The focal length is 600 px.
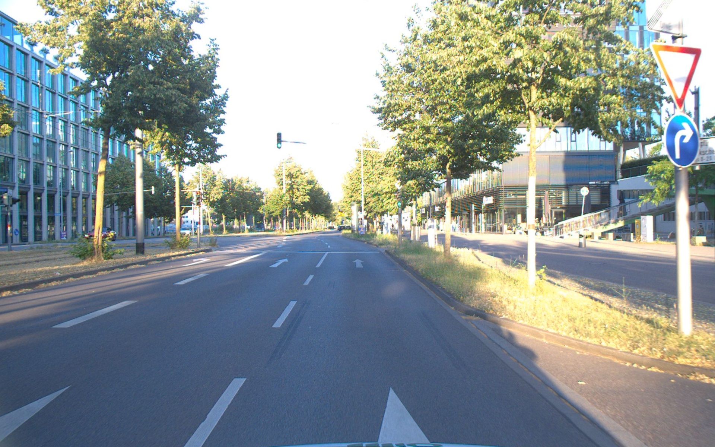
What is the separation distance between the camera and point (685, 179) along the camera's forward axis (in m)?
33.9

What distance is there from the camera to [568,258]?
24886 millimetres

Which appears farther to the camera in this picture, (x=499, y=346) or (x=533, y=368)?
(x=499, y=346)

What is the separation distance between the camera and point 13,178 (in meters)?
78.2

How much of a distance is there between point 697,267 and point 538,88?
10732 mm

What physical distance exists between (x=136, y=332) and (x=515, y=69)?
7.01 metres

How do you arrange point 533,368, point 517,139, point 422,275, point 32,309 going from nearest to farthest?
point 533,368, point 32,309, point 422,275, point 517,139

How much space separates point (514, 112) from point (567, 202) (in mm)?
55966

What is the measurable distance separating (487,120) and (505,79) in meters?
1.49

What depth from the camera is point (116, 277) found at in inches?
639

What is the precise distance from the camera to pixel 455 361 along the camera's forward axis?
6677 mm

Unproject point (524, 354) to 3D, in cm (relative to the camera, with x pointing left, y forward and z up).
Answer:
(-187, 698, -149)

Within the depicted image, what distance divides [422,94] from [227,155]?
51.9 ft

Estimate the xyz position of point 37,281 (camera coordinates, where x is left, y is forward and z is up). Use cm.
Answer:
(756, 1395, -135)

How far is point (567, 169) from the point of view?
64380 millimetres

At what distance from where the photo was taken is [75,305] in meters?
10.9

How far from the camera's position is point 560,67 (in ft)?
37.4

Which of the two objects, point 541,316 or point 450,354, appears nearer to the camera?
point 450,354

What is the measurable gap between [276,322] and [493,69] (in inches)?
222

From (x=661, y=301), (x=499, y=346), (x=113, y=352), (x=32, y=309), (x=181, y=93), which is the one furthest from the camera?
(x=181, y=93)

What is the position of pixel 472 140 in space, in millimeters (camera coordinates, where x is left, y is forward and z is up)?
(-3383, 18723, 2339)

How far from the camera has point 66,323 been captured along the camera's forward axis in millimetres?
9001
